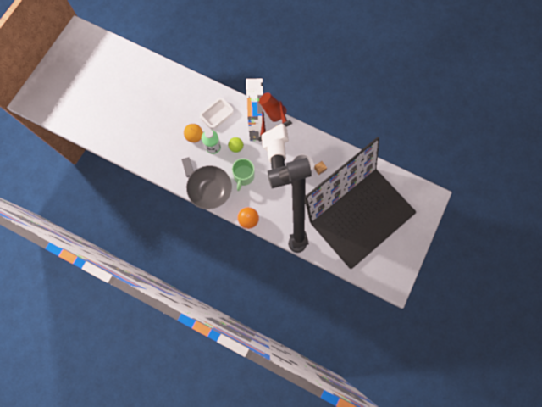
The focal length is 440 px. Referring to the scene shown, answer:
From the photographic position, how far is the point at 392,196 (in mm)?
1709

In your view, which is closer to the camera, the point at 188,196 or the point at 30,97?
the point at 188,196

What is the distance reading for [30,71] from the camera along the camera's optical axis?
1.830 m

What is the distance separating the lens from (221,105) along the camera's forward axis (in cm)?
181.0

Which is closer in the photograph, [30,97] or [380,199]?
[380,199]

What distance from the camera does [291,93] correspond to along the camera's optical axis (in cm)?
258.0

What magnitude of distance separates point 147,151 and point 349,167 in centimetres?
80.7

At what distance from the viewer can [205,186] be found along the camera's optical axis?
1.721 metres

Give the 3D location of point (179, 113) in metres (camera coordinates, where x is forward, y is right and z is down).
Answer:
(1.803, -0.376, -0.373)

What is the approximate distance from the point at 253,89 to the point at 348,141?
1057 millimetres

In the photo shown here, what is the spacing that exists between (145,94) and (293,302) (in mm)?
1249

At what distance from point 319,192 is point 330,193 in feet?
0.276

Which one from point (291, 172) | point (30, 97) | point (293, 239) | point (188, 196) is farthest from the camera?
point (30, 97)

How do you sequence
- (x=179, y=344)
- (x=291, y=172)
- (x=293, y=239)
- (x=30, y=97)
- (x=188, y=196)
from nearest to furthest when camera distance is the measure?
(x=291, y=172) → (x=293, y=239) → (x=188, y=196) → (x=30, y=97) → (x=179, y=344)

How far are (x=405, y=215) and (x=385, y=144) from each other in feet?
2.991

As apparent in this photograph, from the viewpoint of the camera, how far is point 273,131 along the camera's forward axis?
4.346 feet

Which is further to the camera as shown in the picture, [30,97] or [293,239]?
[30,97]

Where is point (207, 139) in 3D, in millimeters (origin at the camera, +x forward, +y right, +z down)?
(1651, -239, -242)

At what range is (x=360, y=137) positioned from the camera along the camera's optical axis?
8.244 feet

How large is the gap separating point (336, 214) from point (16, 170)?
1859mm

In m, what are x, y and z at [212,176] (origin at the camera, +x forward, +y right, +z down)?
(1.725, -0.229, -0.106)

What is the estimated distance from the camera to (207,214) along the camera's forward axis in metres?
2.390

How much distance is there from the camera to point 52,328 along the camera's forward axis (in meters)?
2.233
